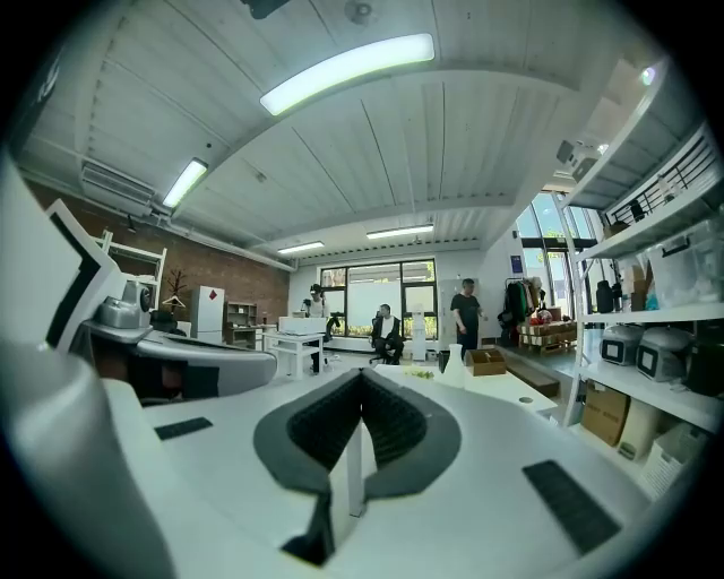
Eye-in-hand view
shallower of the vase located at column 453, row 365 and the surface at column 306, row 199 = The vase located at column 453, row 365
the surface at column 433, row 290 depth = 4.2 m
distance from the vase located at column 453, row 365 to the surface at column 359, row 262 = 4.3 m
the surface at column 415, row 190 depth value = 2.2 m
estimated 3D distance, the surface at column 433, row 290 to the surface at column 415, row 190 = 2.7 m
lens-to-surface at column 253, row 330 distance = 3.8 m
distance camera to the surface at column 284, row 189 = 2.2 m
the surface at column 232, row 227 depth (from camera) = 3.0 m
